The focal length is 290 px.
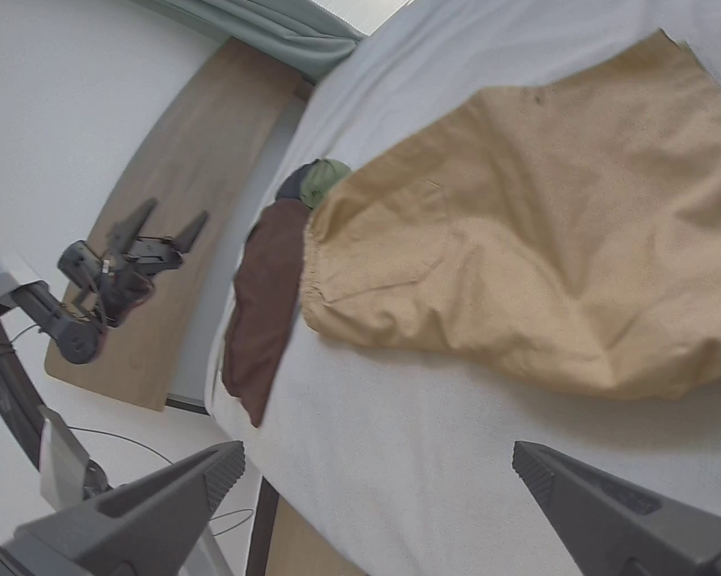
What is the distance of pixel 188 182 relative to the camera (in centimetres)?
90.2

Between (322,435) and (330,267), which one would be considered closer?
(322,435)

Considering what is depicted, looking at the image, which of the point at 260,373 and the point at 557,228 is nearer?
the point at 557,228

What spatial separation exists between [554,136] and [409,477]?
283 mm

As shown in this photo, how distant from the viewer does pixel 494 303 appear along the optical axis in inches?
6.60

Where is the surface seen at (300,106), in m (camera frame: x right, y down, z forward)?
(-0.283, -0.830, 1.214)

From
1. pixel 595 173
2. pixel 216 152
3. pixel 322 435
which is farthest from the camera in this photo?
pixel 216 152

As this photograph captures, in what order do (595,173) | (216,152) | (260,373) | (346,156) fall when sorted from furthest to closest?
(216,152) > (346,156) > (260,373) > (595,173)

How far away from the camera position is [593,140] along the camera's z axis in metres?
0.167

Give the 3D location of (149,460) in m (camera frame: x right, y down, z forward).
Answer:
(-0.674, 0.535, 0.724)

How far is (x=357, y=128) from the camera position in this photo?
566 millimetres

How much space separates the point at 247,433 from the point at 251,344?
0.539 feet

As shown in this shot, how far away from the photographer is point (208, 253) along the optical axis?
913mm

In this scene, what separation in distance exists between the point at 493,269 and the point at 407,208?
0.143m

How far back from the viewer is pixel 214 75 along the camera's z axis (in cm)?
98.6

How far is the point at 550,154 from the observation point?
17.4 centimetres

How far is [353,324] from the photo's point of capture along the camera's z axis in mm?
286

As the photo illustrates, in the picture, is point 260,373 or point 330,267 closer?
point 330,267

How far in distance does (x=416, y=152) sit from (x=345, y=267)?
0.148 metres

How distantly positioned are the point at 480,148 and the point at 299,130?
996 millimetres

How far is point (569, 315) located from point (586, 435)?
0.070 metres

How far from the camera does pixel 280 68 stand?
116.2 centimetres

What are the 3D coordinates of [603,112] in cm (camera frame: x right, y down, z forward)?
(18.9, -14.1, 16.7)
